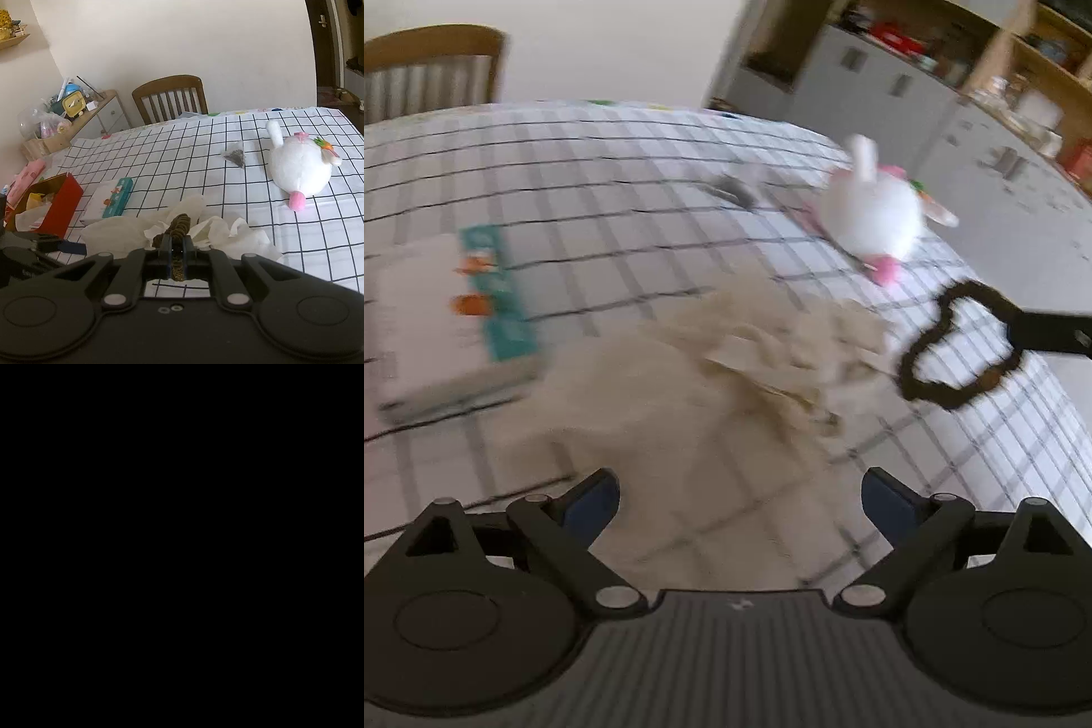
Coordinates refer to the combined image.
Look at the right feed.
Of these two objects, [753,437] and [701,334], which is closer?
[753,437]

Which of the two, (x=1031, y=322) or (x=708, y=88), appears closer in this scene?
(x=1031, y=322)

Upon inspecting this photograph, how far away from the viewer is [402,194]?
0.793 ft

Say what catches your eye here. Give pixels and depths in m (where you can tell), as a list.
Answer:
- cream cloth [689, 381]: 0.229 m
- closed ring [952, 347]

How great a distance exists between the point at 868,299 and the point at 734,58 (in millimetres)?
3034

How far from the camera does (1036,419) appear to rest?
350mm

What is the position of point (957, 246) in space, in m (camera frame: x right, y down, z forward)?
(1.148, -0.602, 1.829)

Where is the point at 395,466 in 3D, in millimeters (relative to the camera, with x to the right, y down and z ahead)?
(-153, 45, 143)

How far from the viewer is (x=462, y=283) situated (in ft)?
0.625

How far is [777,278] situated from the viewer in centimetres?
32.2

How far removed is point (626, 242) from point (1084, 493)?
1.669ft

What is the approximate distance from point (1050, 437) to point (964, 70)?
2134mm

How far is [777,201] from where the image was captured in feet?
1.340

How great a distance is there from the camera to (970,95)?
149.7cm

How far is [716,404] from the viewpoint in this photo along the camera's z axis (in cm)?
22.6

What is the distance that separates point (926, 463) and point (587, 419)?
21.5 centimetres

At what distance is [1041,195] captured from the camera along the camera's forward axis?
1.404m

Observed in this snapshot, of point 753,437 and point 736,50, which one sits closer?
point 753,437
